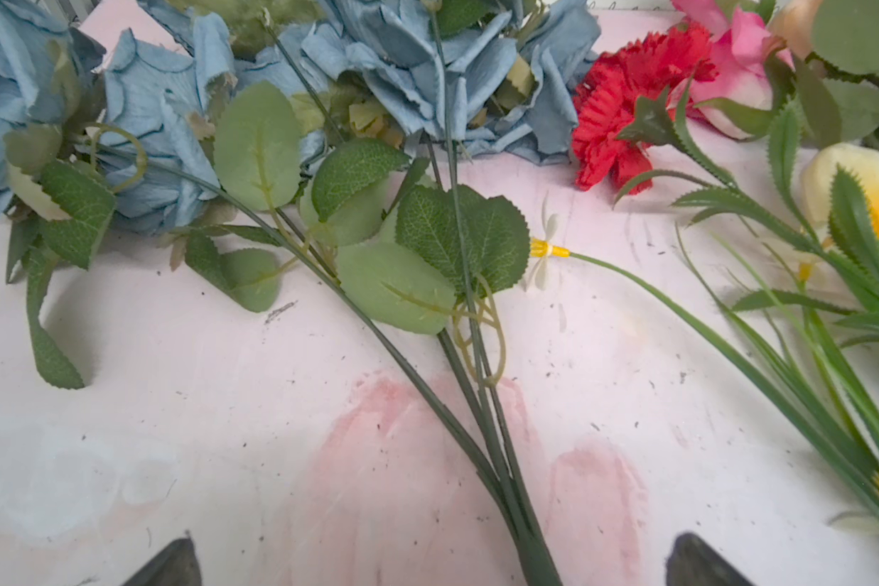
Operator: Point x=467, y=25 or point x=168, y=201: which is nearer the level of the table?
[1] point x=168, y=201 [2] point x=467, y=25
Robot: [1] point x=168, y=201
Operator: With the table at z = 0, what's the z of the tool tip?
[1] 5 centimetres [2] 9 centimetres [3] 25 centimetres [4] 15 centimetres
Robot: [1] 5 centimetres
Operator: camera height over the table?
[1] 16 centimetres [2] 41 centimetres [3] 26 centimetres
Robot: [1] 16 centimetres
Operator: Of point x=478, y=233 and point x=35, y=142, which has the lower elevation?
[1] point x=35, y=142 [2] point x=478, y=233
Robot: [2] point x=478, y=233
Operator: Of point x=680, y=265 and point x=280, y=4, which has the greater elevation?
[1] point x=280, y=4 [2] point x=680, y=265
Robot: [1] point x=280, y=4
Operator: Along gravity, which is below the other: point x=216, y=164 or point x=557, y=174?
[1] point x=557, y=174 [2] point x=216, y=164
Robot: [1] point x=557, y=174
